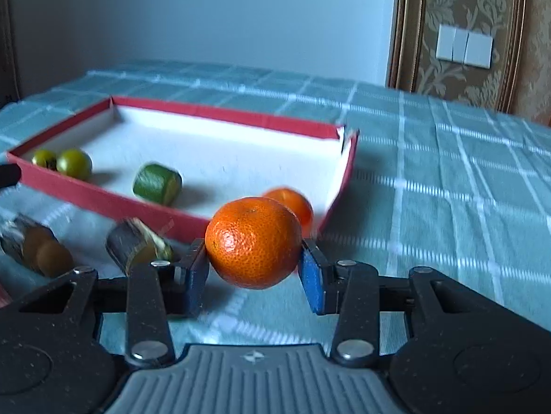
deeper object, the checked tablecloth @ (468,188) vs the red tray ... checked tablecloth
object width the orange mandarin (centimetres) ... 3.5
camera range to the orange mandarin (centimetres) ... 11.9
